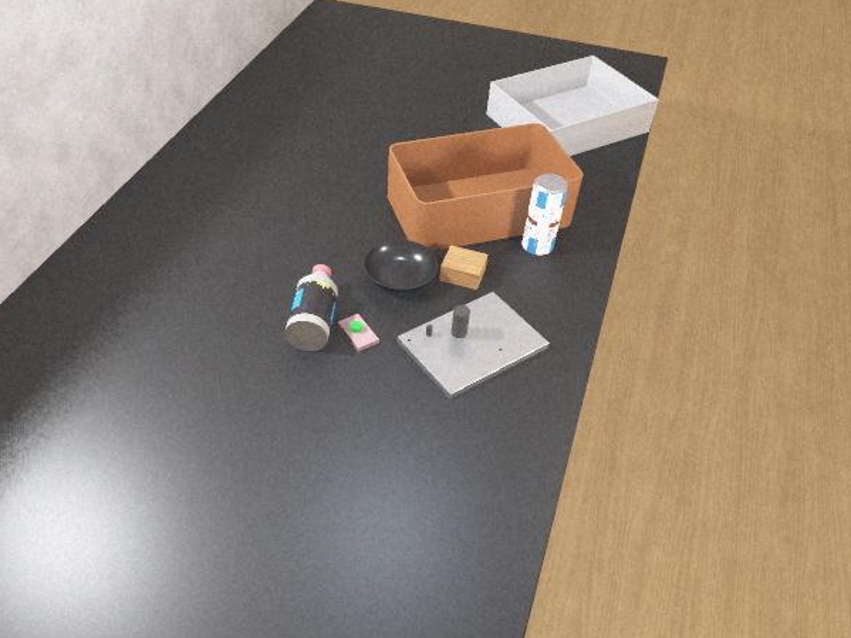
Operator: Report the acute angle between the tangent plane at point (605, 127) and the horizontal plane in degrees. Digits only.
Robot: 90
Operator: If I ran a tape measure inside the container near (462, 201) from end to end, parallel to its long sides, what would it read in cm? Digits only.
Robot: 28.8
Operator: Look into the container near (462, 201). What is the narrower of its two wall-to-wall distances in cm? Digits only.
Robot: 17.4
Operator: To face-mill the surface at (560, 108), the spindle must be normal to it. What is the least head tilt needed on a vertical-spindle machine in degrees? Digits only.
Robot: 0
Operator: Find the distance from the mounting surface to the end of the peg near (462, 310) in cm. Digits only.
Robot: 4.6
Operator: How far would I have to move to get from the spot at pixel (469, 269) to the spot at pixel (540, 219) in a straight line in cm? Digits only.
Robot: 14.4
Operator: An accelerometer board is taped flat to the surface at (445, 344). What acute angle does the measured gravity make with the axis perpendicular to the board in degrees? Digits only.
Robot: 0
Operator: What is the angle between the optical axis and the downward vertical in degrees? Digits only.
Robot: 45
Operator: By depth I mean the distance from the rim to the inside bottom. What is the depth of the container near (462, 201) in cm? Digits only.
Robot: 9.7
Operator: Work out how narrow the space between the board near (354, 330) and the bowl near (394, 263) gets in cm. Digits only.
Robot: 5.9
